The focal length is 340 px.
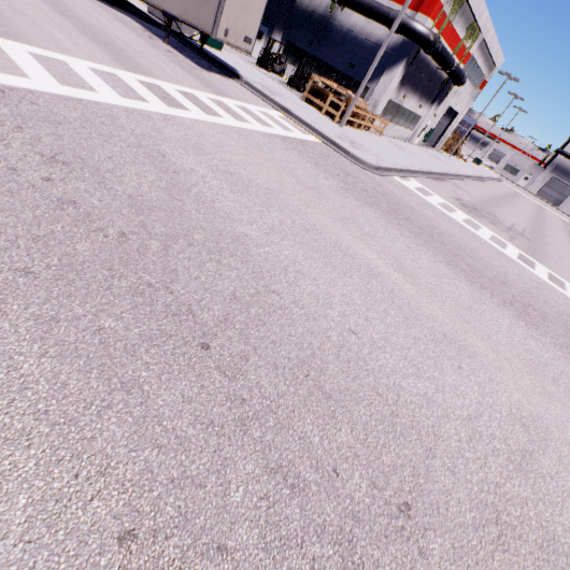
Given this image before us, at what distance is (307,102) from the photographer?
21.5 meters

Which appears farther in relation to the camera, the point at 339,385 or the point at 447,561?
the point at 339,385

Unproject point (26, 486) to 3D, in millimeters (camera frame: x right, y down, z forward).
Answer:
(-1725, 1338, 2330)

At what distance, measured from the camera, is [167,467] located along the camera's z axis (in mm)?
2804

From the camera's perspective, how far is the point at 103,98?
312 inches

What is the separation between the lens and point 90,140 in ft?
20.2

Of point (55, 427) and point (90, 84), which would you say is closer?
point (55, 427)

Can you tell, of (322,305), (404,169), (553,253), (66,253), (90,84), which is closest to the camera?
(66,253)

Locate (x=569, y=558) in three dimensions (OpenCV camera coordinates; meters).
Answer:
(3.15, 3.02, 3.99)

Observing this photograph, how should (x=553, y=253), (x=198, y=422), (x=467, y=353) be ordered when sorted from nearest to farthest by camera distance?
(x=198, y=422) → (x=467, y=353) → (x=553, y=253)

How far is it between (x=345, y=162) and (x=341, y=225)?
6977 millimetres

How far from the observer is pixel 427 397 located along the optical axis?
4.99 metres

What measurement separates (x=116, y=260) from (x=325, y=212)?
5.76m

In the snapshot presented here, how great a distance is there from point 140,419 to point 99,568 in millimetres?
985

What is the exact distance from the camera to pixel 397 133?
31.2 meters

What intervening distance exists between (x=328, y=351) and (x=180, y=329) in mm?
2024

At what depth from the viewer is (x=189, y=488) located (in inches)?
109

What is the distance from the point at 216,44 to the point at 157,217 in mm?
21816

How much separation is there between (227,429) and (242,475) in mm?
416

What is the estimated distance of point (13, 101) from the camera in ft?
19.5

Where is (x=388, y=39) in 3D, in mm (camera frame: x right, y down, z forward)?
(5358, -12738, 17339)

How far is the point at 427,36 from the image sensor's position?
21.7 m

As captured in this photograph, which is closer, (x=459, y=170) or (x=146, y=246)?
(x=146, y=246)
